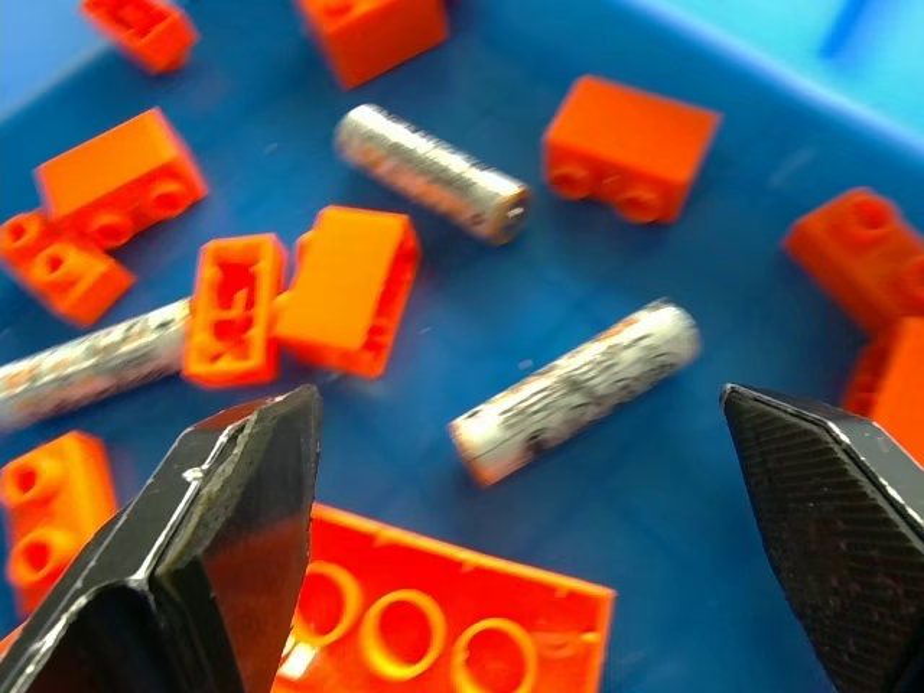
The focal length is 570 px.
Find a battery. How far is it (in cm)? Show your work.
Pixel: (412, 162)
Opposite edges: (338, 125), (523, 222)
Apparent span = √((523 - 338)² + (222 - 125)²) = 209 px
Physical span ≈ 5.0 cm
Distance from the camera = focal length · physical span / apparent span = 570 · 5.0 / 209 = 13.6 cm
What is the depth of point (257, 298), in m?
0.12
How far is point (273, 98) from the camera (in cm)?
16.2
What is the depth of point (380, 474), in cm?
11.9
